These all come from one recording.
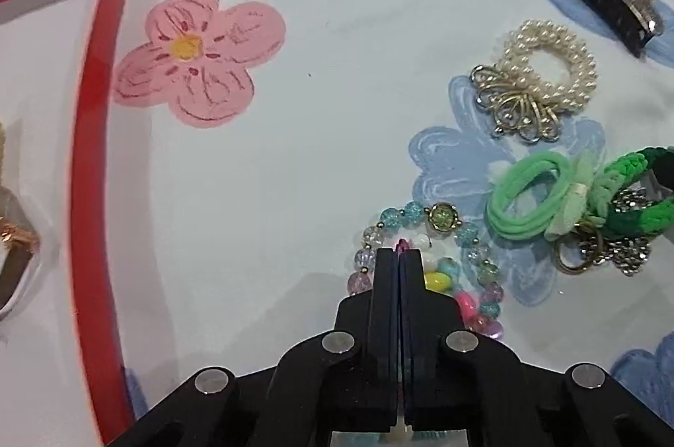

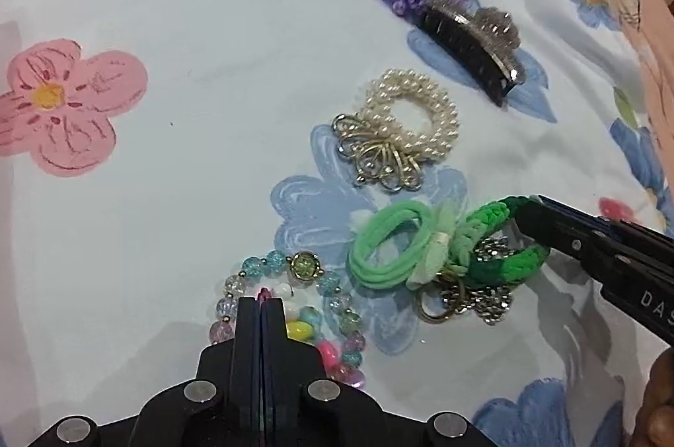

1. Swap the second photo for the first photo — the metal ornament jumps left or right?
right
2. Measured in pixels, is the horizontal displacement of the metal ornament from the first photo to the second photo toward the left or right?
left
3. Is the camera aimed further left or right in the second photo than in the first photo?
right
